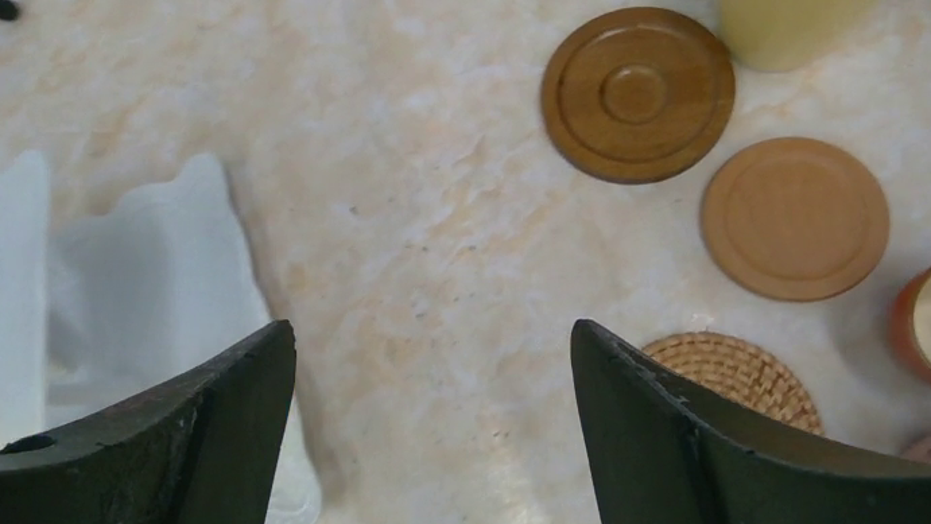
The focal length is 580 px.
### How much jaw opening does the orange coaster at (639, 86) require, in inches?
Looks like 4.2 inches.

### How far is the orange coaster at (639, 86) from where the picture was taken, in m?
Roughly 0.345 meters.

